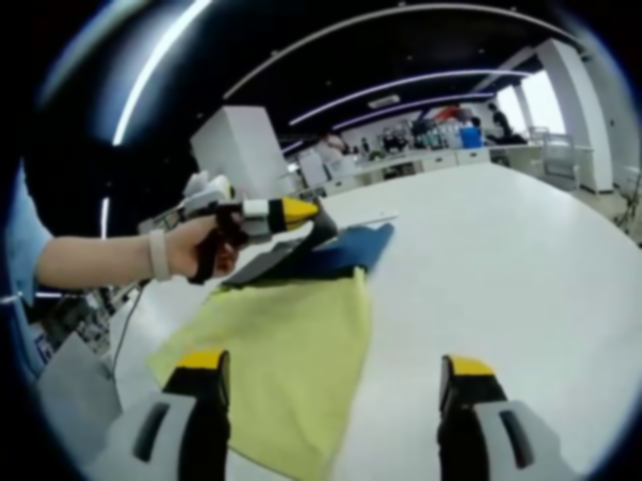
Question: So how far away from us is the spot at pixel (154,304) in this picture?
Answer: Looks like 20.4 in.

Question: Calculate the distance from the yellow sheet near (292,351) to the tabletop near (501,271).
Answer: Approximately 9.0 in.

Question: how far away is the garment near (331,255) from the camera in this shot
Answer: Maybe 13.4 in.

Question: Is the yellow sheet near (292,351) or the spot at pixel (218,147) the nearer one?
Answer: That's the yellow sheet near (292,351).

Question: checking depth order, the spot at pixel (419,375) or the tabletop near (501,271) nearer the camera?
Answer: The spot at pixel (419,375) is in front.

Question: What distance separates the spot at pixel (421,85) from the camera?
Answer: Roughly 147.7 in.

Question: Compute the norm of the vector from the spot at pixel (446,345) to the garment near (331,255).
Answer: Somewhere around 9.3 in.

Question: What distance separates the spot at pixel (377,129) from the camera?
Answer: Its depth is about 207.8 in.

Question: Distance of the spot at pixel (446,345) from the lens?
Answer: Maybe 5.2 in.

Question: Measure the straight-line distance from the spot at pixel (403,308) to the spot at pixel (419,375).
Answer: My estimate is 3.0 in.

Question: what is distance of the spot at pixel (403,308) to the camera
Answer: That's 7.4 in.

